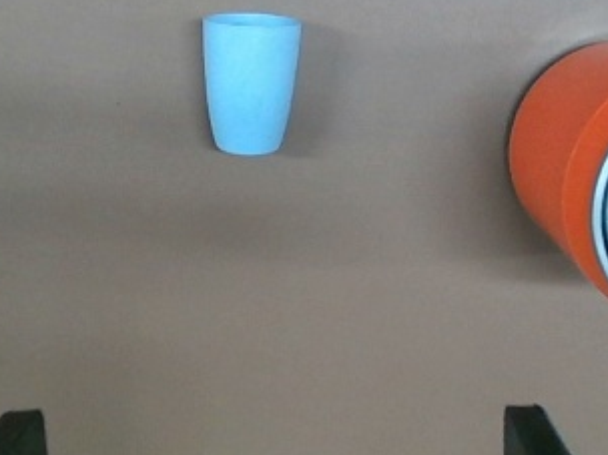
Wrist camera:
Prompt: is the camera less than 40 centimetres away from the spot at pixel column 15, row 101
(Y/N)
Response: N

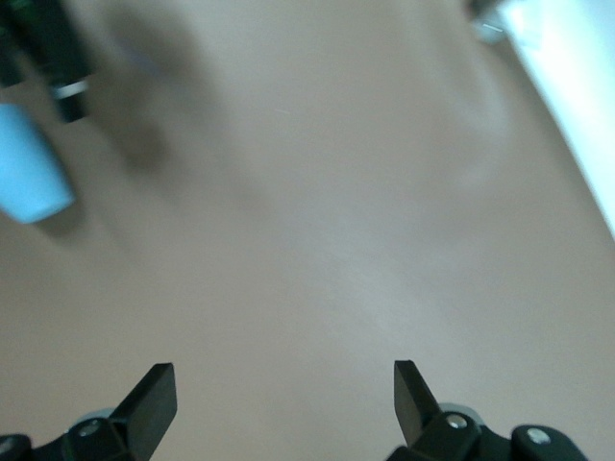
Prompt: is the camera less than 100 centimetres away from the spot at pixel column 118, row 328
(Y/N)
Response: Y

